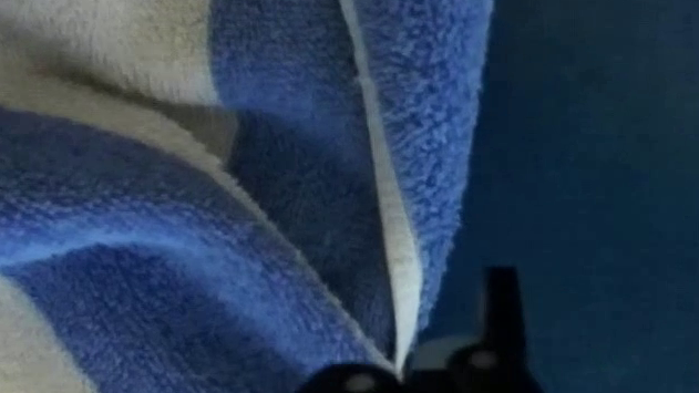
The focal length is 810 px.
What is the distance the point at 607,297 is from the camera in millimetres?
209

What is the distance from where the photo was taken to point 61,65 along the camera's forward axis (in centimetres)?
19.7

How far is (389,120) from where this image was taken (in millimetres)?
168

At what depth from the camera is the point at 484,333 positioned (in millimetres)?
136

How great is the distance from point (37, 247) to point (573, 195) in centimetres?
12.4

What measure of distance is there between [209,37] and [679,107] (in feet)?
0.37

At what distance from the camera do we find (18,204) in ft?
0.58

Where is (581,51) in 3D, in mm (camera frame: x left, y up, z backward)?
(-57, 36, -197)

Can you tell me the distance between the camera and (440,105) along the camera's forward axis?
0.17 m

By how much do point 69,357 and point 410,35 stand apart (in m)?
0.12

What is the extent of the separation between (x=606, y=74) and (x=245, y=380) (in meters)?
0.11

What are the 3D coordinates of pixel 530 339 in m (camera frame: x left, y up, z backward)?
(-0.049, -0.039, -0.217)

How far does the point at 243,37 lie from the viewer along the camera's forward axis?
0.619 feet

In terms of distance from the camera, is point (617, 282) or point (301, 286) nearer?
point (301, 286)

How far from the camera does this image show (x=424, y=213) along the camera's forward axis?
17.1 centimetres

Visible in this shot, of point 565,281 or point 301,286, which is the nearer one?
point 301,286

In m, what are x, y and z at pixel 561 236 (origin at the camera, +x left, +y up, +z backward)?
(-0.056, -0.011, -0.209)

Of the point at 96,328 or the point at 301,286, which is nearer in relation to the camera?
the point at 301,286

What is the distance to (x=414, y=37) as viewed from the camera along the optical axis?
6.45 inches

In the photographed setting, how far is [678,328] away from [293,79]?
0.12m

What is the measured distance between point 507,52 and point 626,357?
8.7 centimetres
